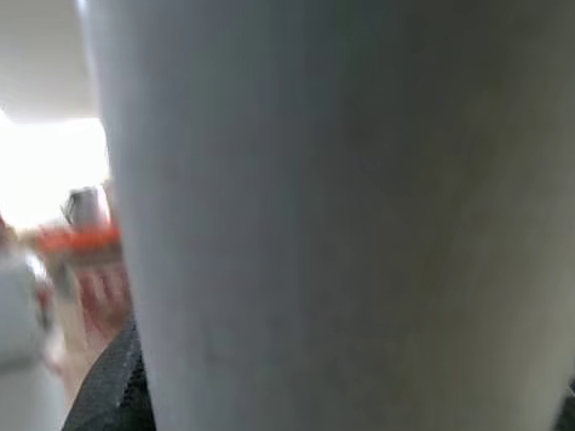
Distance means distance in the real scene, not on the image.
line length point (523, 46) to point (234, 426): 2 in
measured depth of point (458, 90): 2 in
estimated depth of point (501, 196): 2 in
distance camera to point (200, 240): 2 in
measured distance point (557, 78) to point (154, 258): 2 in
